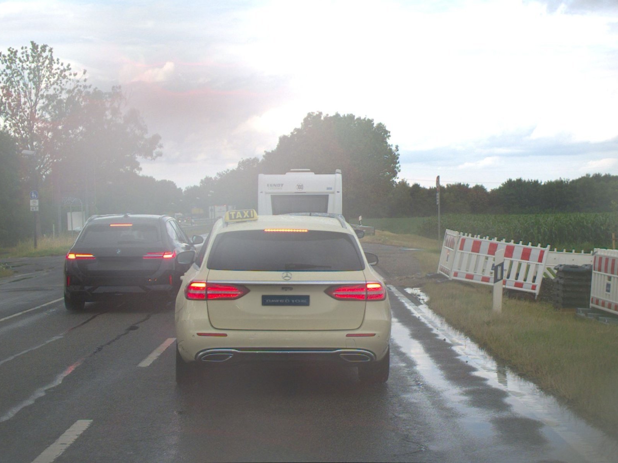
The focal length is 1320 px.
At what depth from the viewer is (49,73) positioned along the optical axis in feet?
249

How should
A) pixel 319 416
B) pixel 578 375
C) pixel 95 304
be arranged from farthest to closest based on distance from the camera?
pixel 95 304, pixel 578 375, pixel 319 416

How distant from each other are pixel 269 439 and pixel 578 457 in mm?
2014

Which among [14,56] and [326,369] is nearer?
[326,369]

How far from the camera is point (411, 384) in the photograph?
11.4m

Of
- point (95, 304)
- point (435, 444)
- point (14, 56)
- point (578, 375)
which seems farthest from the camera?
point (14, 56)

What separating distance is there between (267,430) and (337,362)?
1182mm

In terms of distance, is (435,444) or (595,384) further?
(595,384)

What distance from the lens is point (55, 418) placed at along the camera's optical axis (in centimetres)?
971

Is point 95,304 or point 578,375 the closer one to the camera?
point 578,375

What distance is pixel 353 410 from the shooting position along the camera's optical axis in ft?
33.7

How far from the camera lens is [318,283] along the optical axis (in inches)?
411

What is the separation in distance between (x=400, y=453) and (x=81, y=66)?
73070mm

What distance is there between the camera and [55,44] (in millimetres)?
76489

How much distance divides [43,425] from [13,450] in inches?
33.0

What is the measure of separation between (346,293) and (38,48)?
2721 inches

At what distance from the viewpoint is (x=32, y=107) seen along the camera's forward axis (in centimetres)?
7648

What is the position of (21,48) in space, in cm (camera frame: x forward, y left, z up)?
(7720, 1676, 1064)

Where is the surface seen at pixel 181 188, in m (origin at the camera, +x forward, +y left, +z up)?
(19.39, 1.86, 0.63)

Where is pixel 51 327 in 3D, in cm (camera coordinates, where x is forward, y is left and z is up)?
(1768, 343, -127)

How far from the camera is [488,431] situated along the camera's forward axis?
9121 millimetres

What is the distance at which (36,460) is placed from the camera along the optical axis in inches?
319

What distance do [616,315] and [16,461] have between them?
51.2 ft
